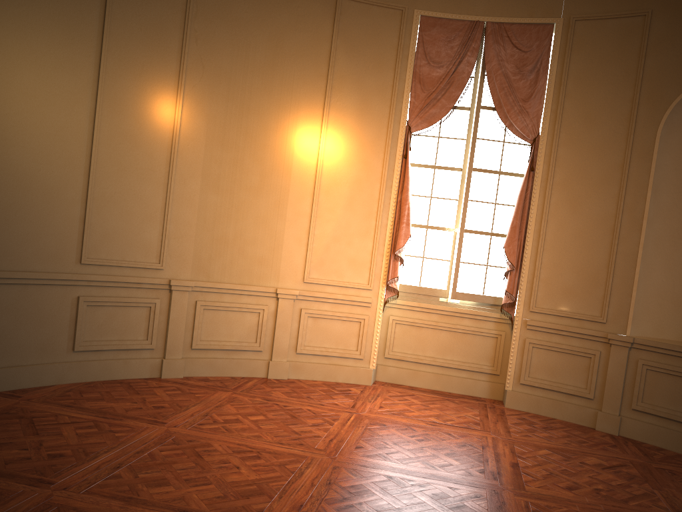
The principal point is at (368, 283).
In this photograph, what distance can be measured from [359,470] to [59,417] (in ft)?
6.70

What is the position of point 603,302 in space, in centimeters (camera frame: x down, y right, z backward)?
(17, 216, -541)

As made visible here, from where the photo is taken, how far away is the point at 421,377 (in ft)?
20.3

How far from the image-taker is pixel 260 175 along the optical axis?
5.60 meters

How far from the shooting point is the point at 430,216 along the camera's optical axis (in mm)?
6146

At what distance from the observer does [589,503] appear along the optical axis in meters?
3.60

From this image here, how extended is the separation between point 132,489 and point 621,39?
17.5 ft

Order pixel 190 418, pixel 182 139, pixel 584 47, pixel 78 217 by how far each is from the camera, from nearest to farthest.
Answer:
pixel 190 418
pixel 78 217
pixel 182 139
pixel 584 47

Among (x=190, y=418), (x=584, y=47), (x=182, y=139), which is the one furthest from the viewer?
(x=584, y=47)

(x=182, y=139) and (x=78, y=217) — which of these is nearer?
(x=78, y=217)

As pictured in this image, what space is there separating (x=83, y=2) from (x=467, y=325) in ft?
14.5

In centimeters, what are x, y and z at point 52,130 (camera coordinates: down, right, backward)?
(-114, -236, -442)

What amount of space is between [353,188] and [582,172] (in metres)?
2.18

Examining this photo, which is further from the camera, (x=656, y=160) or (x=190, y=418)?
(x=656, y=160)

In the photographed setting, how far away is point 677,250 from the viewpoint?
5.38 metres

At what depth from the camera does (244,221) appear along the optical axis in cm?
558

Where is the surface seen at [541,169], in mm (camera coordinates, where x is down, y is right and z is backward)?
(-1092, 1663, -5682)

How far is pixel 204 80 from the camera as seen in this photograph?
206 inches

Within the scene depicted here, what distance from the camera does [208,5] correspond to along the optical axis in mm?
5191

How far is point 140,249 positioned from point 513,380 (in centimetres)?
367

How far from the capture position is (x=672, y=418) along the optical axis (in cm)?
499

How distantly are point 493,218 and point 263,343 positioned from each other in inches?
103

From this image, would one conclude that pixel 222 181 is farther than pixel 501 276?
No
